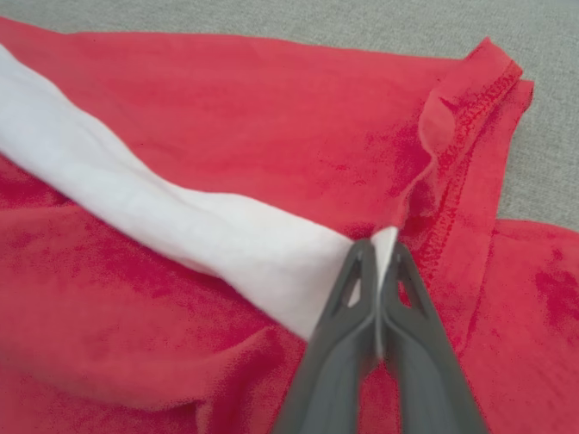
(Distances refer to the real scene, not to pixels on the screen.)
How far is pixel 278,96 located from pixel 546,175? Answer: ~10.4 cm
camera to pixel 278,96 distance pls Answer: ~15.6 cm
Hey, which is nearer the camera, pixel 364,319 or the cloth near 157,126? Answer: pixel 364,319
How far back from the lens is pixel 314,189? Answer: ~12.9 cm
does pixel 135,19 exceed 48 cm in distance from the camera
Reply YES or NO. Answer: NO
